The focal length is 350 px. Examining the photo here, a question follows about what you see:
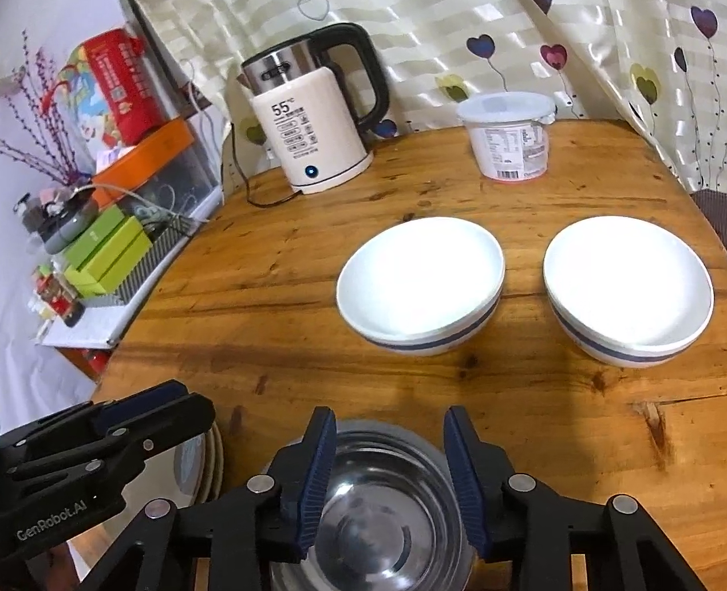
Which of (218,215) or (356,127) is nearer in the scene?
(356,127)

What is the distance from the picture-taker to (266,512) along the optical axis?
6.8 centimetres

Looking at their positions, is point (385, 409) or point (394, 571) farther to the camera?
point (385, 409)

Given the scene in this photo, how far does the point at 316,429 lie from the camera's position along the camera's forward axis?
0.10 metres

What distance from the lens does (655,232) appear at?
0.17 metres

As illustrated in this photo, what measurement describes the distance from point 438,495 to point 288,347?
192mm

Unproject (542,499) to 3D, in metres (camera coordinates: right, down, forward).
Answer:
(0.041, 0.046, 0.063)

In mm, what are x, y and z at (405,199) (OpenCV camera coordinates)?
(50, -119, 420)

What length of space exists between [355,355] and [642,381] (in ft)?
0.70

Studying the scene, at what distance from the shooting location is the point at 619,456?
0.15 m

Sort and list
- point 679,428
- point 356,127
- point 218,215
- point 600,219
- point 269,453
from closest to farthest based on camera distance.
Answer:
point 679,428 < point 600,219 < point 269,453 < point 356,127 < point 218,215

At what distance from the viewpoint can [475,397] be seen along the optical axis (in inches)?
8.37

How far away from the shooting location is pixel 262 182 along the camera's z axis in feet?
2.24

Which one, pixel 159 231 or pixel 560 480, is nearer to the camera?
pixel 560 480

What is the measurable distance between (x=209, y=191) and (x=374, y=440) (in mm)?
811

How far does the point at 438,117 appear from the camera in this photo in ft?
1.81

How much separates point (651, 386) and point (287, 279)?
1.167ft

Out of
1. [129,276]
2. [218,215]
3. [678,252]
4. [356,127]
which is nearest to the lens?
[678,252]

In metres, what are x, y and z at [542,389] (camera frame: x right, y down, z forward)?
(0.113, 0.059, 0.197)

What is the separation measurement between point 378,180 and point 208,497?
1.427 feet

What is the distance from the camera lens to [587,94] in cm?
44.7

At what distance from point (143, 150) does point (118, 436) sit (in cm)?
70.3

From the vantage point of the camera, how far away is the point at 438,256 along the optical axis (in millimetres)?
252
